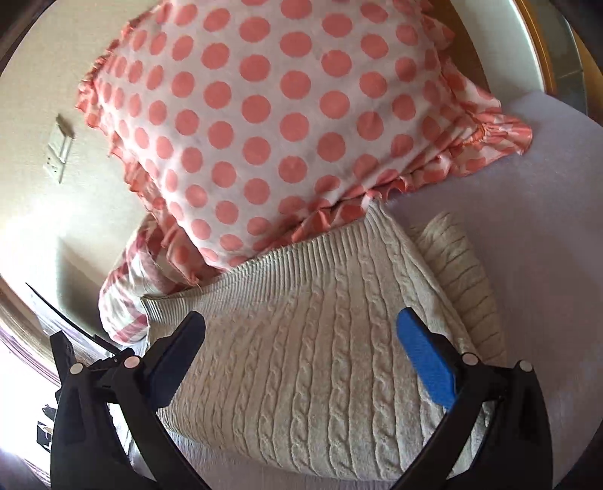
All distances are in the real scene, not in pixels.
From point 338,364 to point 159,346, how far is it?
0.401 feet

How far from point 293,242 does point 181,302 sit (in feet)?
0.705

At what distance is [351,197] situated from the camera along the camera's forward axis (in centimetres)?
24.4

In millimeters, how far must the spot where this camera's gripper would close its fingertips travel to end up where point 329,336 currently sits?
60

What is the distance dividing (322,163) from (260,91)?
91mm

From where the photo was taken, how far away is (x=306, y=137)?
0.200m

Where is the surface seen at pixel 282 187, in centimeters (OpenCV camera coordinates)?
(-1.5, -5.8, 22.9)

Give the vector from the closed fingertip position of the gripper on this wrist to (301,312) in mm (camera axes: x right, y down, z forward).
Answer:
(2, 24, 75)

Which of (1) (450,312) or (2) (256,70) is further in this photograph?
(2) (256,70)

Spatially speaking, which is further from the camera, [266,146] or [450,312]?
[266,146]

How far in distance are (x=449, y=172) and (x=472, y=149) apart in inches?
1.80

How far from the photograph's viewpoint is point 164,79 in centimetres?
17.0

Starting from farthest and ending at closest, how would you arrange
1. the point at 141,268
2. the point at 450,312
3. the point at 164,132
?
1. the point at 141,268
2. the point at 164,132
3. the point at 450,312

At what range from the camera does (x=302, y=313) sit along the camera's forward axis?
0.204 metres

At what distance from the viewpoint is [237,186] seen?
0.759 ft

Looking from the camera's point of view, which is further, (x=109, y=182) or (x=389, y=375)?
(x=109, y=182)

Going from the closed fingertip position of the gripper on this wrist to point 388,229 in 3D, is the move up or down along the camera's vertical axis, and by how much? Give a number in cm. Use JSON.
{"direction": "up", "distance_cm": 5.0}

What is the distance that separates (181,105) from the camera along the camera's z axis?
18.7 cm

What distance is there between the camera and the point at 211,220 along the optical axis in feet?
0.831

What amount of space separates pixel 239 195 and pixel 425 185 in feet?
0.631

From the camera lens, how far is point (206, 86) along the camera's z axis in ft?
0.576

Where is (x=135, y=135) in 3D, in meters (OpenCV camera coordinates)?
(-0.201, -0.135, 0.212)

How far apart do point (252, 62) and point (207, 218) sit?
0.573 feet

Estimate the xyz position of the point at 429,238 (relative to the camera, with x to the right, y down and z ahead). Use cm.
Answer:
(10.1, -0.5, 16.0)

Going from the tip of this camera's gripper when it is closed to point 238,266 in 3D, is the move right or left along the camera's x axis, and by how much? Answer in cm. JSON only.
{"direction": "left", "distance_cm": 7.7}

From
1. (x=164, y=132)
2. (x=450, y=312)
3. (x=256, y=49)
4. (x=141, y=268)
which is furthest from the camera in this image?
(x=141, y=268)

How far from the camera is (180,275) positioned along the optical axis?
320 mm
